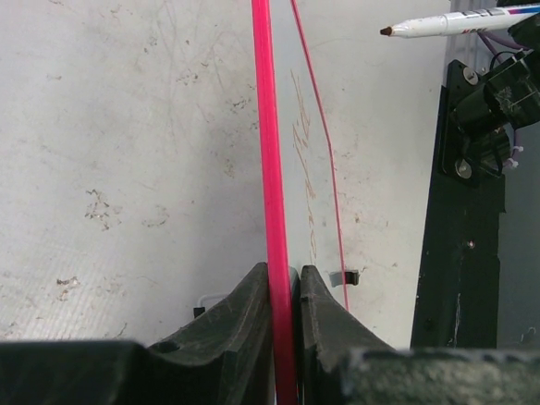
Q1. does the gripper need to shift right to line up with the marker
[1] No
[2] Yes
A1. 2

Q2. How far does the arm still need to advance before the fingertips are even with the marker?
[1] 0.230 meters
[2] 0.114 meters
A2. 2

